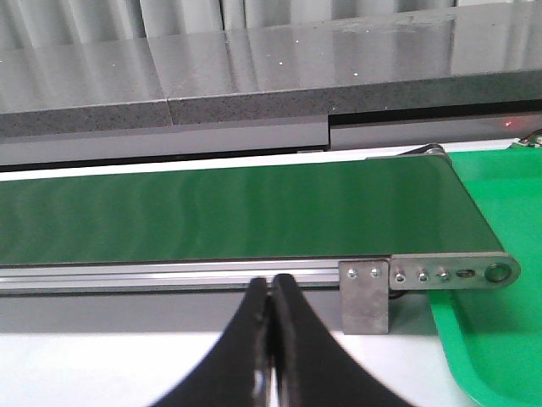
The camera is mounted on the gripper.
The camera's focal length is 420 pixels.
(1) Is the green tray at column 489, row 331 to the gripper's left or to its right?
Solution: right
(2) Is the green tray at column 489, row 331 still farther away than 12 inches along the line the tool tip is pointing? Return a boolean.
Solution: false
